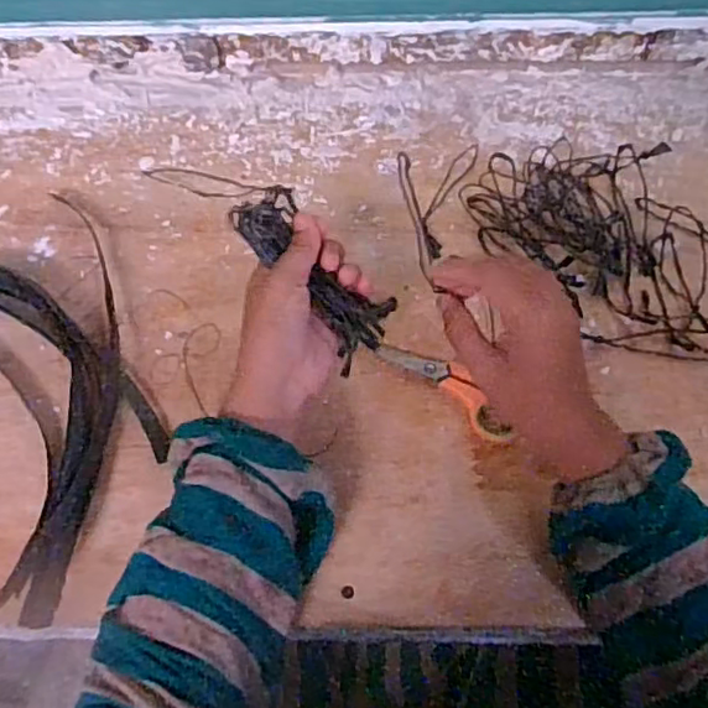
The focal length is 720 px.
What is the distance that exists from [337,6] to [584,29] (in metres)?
0.22

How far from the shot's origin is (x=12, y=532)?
1.503 feet

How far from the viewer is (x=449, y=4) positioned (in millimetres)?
635

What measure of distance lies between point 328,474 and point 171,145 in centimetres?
33.1

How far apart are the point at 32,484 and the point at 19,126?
1.125 ft

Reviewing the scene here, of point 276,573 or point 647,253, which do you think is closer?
point 276,573

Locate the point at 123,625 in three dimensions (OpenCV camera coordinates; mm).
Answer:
(-125, 147, 392)

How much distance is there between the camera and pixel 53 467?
0.47 metres

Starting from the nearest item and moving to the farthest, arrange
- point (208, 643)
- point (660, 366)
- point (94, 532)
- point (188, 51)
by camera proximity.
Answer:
point (208, 643)
point (94, 532)
point (660, 366)
point (188, 51)

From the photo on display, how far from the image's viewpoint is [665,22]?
61.1cm

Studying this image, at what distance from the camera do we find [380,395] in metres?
0.51

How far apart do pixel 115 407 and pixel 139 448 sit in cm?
3.3

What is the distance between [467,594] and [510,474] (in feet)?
0.26

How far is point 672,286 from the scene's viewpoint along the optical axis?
0.55m

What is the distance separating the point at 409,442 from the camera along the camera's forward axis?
494mm

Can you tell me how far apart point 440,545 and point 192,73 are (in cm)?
47.4

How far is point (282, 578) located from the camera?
41.6cm

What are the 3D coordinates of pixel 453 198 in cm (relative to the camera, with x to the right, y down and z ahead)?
(8.0, -12.5, 58.3)

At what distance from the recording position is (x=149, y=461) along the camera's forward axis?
490mm

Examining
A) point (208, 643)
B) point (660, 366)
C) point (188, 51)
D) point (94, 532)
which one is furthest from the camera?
point (188, 51)

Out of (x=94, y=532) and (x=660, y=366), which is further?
(x=660, y=366)

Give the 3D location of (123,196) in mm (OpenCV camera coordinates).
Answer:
(-191, -131, 600)

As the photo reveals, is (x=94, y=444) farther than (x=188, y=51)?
No
